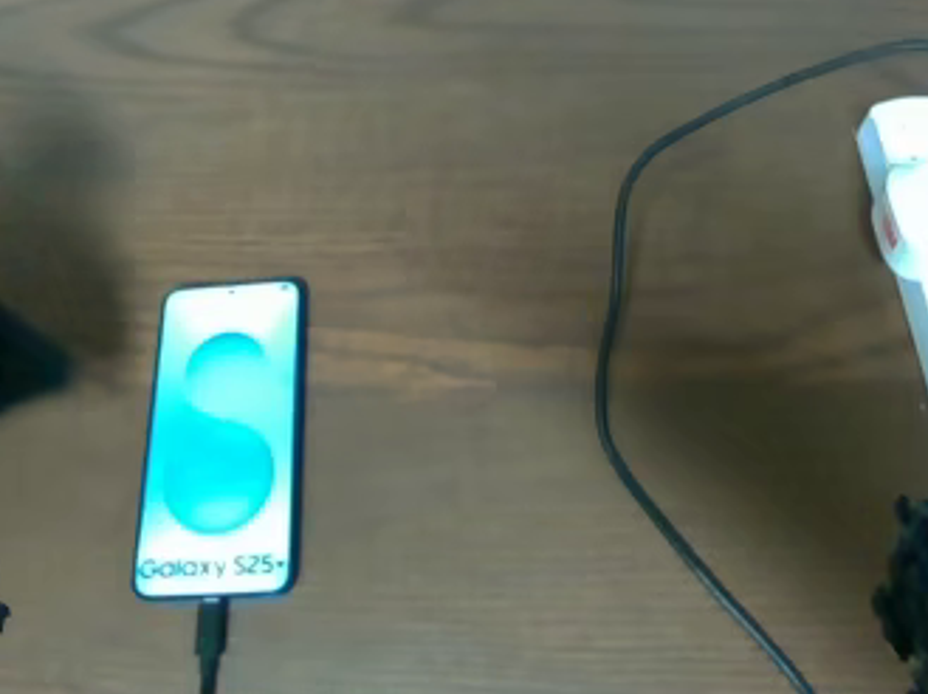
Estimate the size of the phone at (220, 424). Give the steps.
Physical size ~ 15.5 cm
Endpoints: (214, 595), (226, 285)
Size in pixels = sqrt((226 - 214)**2 + (595 - 285)**2) = 310 px
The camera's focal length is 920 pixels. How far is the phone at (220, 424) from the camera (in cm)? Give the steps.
Distance from the camera = focal length * physical size / size in pixels = 920 * 15.5 / 310 = 46.0 cm
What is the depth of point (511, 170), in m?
0.50
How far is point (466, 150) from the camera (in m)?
0.51
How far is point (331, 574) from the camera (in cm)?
41.2
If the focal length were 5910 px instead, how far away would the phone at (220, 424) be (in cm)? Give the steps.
Distance from the camera = focal length * physical size / size in pixels = 5910 * 15.5 / 310 = 295.5 cm
